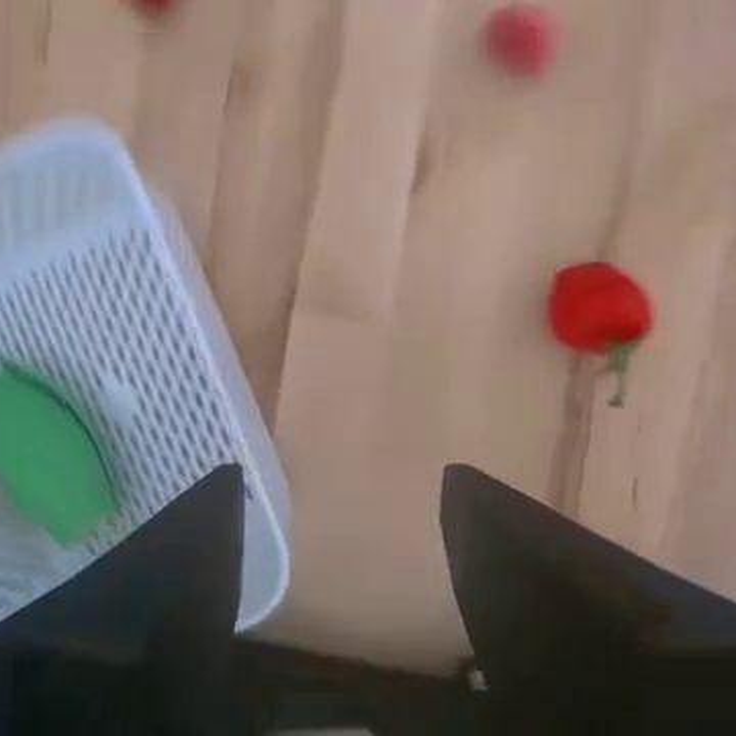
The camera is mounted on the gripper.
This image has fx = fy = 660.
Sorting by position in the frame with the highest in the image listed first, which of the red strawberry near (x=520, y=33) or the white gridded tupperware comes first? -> The red strawberry.
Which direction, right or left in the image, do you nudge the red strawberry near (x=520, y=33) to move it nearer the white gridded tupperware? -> Left.
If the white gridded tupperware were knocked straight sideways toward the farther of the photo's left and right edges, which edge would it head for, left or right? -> Right.
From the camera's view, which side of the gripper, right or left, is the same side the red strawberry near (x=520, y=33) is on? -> Right.
